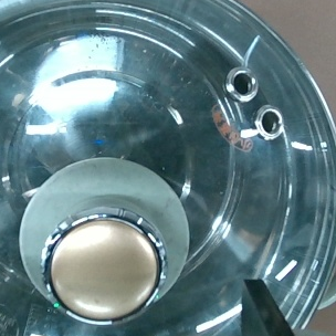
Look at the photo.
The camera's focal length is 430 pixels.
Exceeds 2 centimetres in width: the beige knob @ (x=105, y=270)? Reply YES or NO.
YES.
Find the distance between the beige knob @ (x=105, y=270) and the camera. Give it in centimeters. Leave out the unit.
15.1
